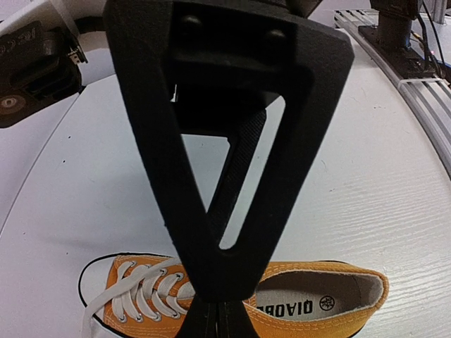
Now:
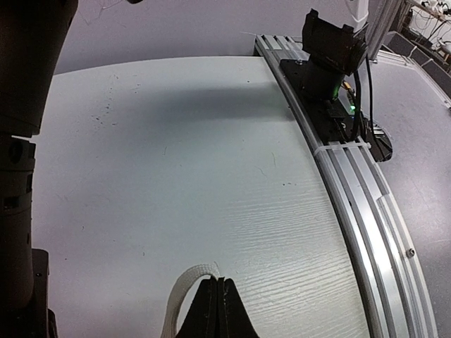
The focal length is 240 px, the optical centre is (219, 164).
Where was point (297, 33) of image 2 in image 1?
[366, 6]
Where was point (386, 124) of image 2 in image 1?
out of view
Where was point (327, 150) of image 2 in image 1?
[408, 82]
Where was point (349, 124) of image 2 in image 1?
[423, 64]
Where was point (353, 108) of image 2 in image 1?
[425, 51]
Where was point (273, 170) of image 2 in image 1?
[364, 98]
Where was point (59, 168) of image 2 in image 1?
hidden
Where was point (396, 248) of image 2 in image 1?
out of view
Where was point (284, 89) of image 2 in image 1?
[365, 48]
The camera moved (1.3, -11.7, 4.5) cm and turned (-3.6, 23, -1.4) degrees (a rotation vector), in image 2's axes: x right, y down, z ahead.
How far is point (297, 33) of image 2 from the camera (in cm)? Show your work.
Same point in image 1: (366, 6)
Lens distortion: too large to triangulate
Estimated depth ≈ 45.8 cm
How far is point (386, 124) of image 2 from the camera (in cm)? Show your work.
Same point in image 1: out of view, so can't triangulate
Estimated depth ≈ 35.3 cm
